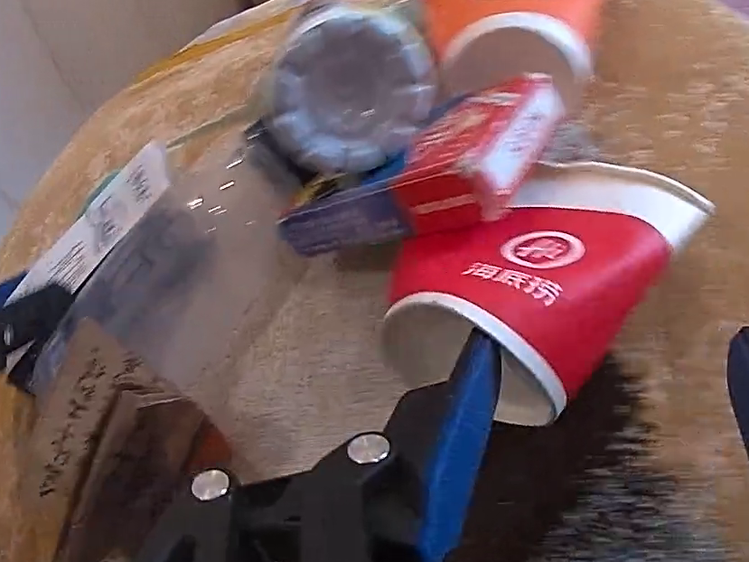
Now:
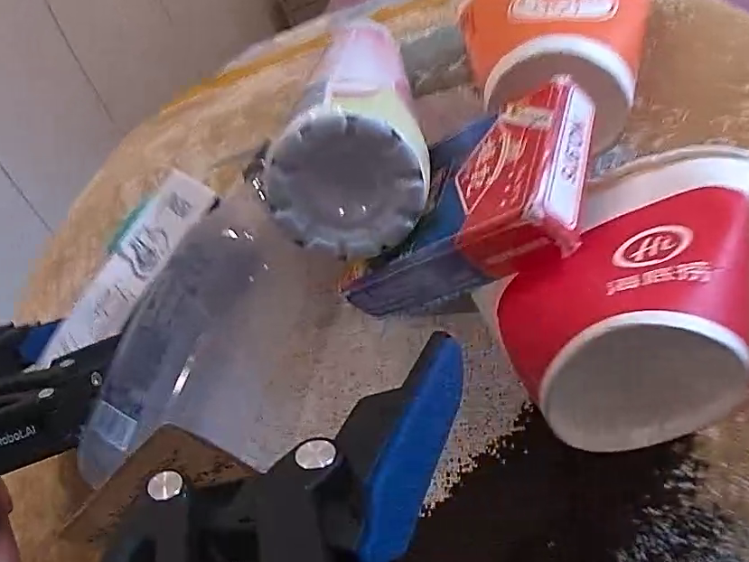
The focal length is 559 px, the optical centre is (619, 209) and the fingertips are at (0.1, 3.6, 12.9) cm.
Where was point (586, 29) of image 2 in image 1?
[544, 6]
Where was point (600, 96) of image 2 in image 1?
[555, 70]
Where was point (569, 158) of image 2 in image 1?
[521, 137]
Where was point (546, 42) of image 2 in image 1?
[504, 18]
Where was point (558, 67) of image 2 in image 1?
[517, 45]
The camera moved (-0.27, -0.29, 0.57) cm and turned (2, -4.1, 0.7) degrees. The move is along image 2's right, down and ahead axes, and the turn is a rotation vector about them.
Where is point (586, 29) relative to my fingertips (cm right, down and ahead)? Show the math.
In image 1: (544, 6)
Lens distortion: small
Without the rotation = (544, 6) rotated by (-2, 4.1, -0.7) degrees = (583, 30)
Shift in x = 583 - 586 = -3 px, too small to triangulate
Depth by eye ~ 19.0 cm
Right of the camera ~ -1.2 cm
Down from the camera ~ -6.4 cm
From the fingertips = (right, down, depth) - fingertips = (-1.2, -6.4, 19.0) - (0.1, 3.6, 12.9) = (-1.3, -10.0, 6.1) cm
Between the fingers? no
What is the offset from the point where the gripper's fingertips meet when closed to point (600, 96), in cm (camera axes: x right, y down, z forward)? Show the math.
In image 1: (555, 70)
Lens distortion: small
Without the rotation = (555, 70) rotated by (-2, 4.1, -0.7) degrees = (594, 92)
Shift in x = 594 - 600 = -6 px, too small to triangulate
Depth by eye ~ 18.5 cm
Right of the camera = (x - centre x) * depth / focal length = (600 - 619) * 18.5 / 559 = -0.6 cm
Down from the camera = (y - centre y) * depth / focal length = (96 - 209) * 18.5 / 559 = -3.7 cm
From the fingertips = (right, down, depth) - fingertips = (-0.6, -3.7, 18.5) - (0.1, 3.6, 12.9) = (-0.7, -7.3, 5.6) cm
Between the fingers? no
